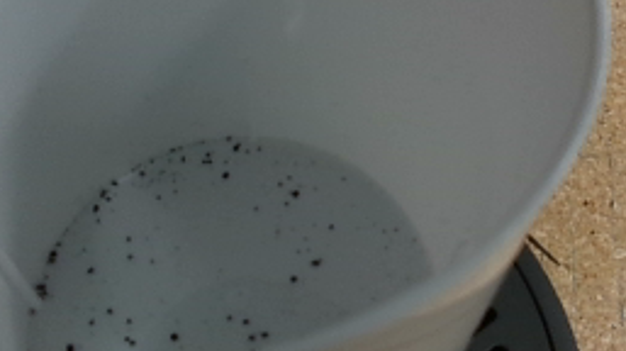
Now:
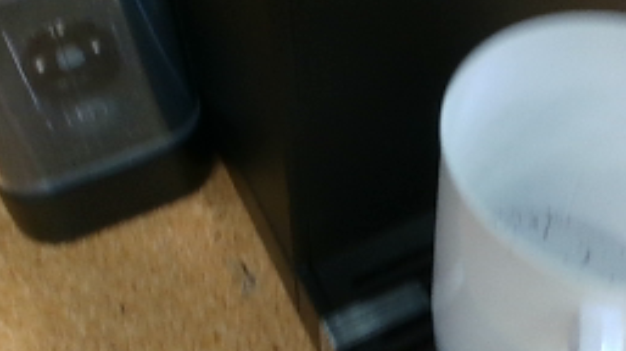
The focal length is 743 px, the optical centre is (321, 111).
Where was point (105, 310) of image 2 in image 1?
out of view
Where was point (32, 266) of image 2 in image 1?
out of view
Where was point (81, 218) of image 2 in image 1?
out of view
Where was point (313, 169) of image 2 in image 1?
out of view
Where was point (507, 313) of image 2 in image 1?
out of view
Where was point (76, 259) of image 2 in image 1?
out of view
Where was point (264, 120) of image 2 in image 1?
out of view
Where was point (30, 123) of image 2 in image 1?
out of view
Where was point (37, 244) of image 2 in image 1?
out of view
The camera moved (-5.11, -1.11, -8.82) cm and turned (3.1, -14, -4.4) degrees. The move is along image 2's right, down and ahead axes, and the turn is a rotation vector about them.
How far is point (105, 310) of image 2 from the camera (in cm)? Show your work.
Match in image 1: out of view, so can't triangulate
Depth by eye ~ 25.8 cm
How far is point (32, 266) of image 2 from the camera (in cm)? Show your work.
Match in image 1: out of view, so can't triangulate
Depth by eye ~ 27.1 cm
